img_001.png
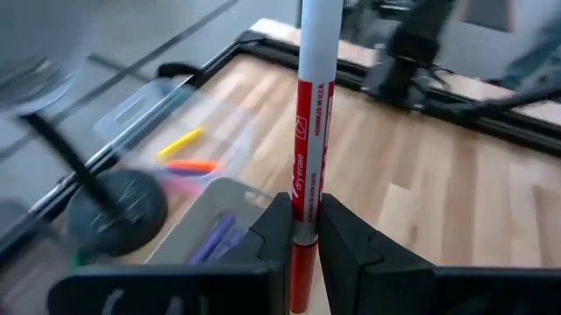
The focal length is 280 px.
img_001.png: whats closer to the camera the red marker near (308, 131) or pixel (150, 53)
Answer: The red marker near (308, 131)
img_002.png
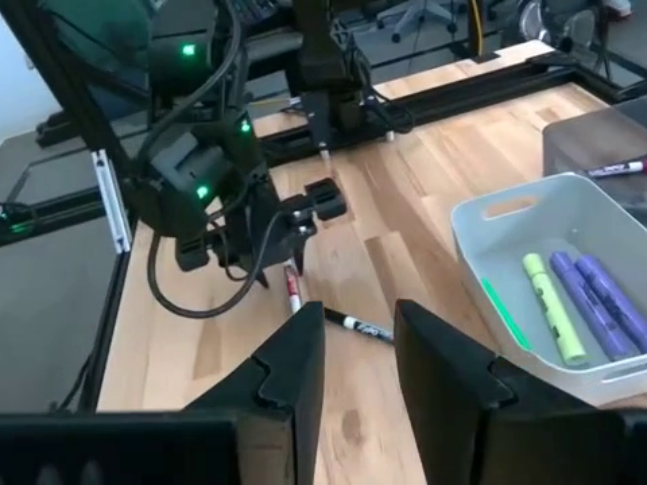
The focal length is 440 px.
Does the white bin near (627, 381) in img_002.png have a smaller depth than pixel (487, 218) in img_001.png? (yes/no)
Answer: Yes
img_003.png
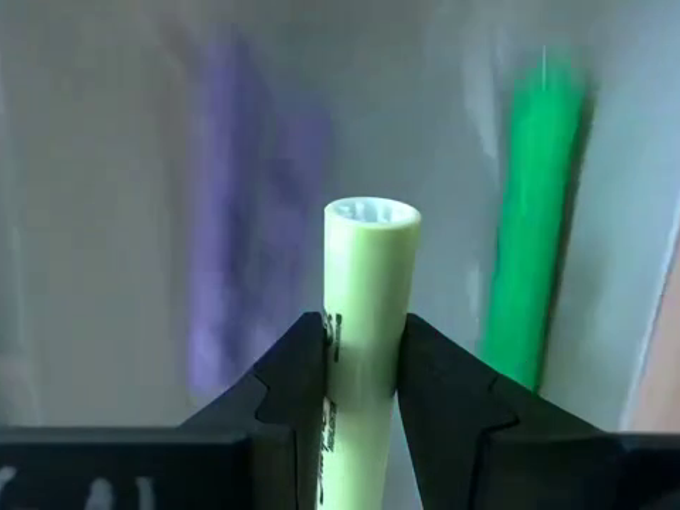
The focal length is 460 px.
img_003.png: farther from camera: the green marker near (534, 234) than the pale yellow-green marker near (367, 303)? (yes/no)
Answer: Yes
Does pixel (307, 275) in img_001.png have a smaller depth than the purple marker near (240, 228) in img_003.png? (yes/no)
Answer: Yes
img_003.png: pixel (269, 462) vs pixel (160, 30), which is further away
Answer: Pixel (160, 30)
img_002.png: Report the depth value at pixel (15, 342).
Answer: 1.797 m
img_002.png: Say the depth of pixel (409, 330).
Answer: 0.090 m
